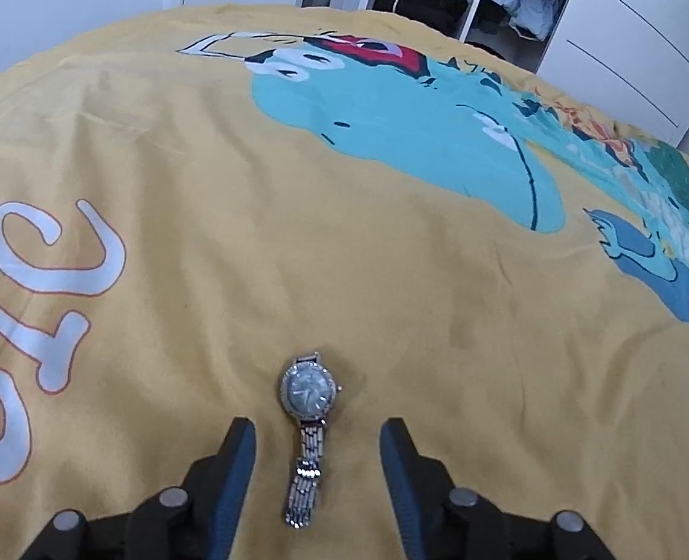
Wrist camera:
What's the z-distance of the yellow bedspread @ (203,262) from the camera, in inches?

Around 6 inches.

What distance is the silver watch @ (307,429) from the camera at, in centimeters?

Around 12 centimeters.

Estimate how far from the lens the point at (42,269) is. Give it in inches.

Depth: 5 inches.

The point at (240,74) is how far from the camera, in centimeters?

Somewhere near 33 centimeters.

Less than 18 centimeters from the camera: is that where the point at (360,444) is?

Yes.

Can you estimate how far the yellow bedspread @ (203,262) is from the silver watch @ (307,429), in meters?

I'd say 0.09 meters.

